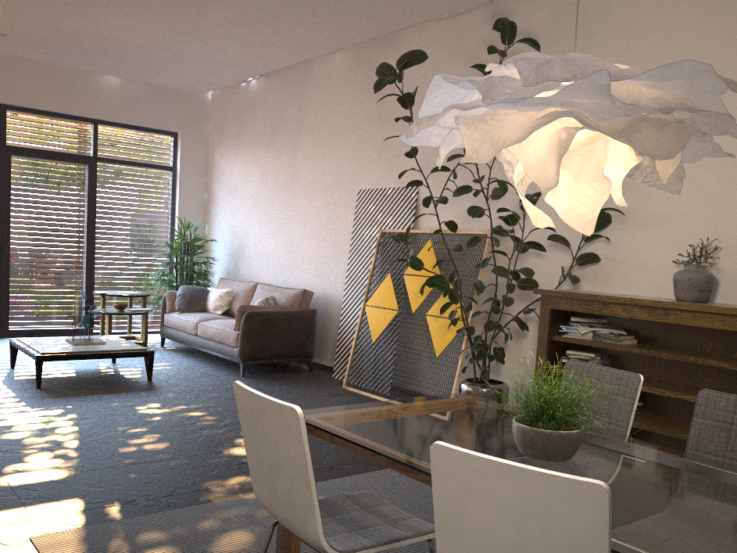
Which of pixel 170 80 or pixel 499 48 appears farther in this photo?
pixel 170 80

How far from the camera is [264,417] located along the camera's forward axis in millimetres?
2039

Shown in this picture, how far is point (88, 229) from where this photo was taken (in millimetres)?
9443

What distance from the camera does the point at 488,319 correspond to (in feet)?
17.9

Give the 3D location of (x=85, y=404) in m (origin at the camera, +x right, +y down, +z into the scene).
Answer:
(-2.28, 1.03, 5.55)

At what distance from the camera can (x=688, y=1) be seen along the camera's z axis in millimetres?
4648

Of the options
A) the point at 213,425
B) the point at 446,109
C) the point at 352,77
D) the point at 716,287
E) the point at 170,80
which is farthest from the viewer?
the point at 170,80

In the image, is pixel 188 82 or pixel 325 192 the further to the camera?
pixel 188 82

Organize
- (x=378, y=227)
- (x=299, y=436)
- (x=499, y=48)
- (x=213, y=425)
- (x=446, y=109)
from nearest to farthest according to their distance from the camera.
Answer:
(x=299, y=436), (x=446, y=109), (x=213, y=425), (x=499, y=48), (x=378, y=227)

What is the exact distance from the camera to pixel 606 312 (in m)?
4.55

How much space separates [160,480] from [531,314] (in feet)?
10.3

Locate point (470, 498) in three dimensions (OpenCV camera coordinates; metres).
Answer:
(0.24, 0.51, 1.57)

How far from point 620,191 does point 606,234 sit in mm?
2950

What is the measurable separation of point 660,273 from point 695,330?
47 cm

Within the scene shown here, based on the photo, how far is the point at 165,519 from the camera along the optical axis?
3304 mm

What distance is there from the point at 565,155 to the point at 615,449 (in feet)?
3.51

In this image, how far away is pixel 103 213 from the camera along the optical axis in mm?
9627

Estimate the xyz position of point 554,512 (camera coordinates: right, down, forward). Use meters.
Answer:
(0.39, 0.50, 1.44)

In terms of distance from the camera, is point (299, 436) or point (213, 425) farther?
point (213, 425)

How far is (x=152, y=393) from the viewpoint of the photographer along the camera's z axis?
613 centimetres

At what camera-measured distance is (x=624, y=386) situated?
2882 millimetres

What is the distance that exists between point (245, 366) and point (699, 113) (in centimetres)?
575

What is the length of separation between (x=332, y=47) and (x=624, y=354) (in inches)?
170
